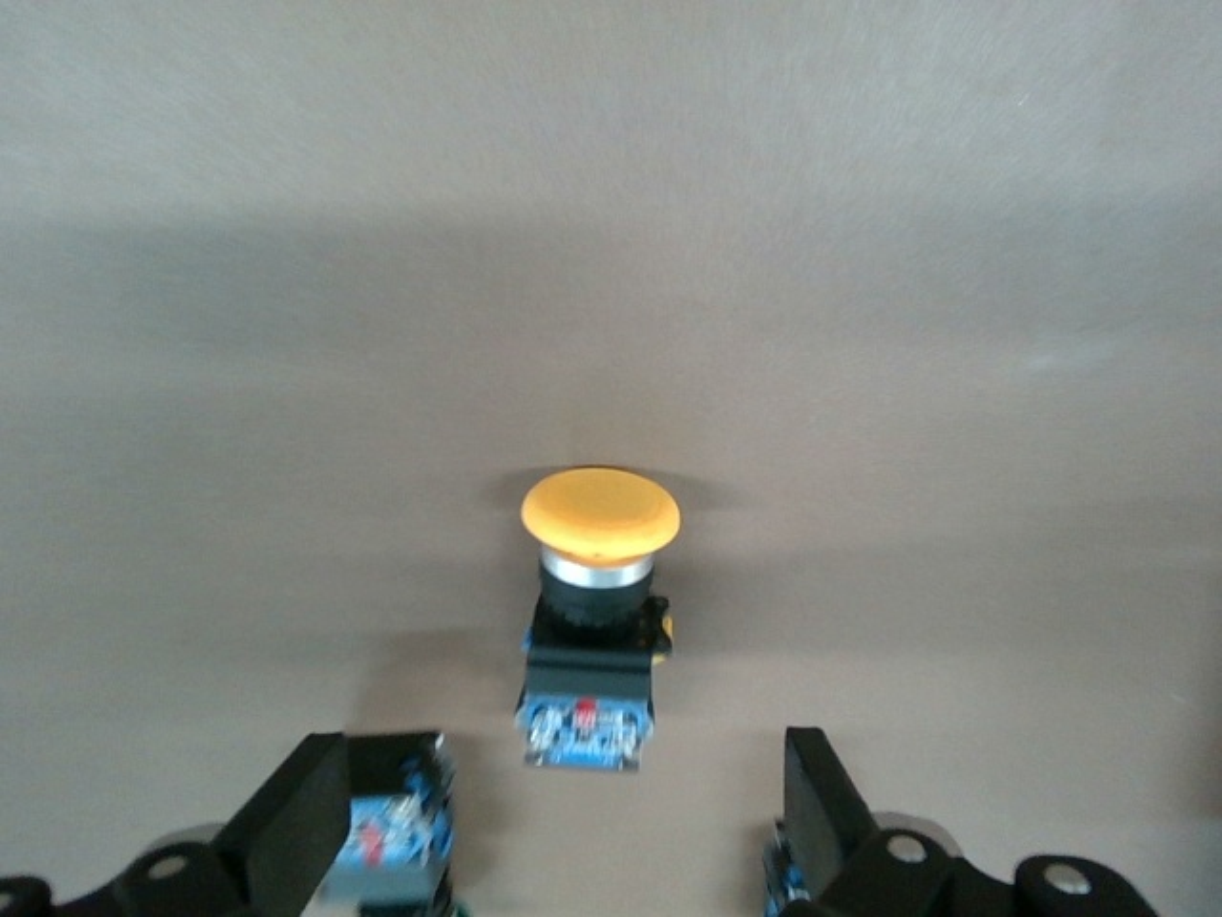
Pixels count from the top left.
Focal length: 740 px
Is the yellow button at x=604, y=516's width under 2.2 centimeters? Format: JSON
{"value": false}
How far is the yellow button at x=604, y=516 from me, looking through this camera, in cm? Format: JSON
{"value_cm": 17.9}
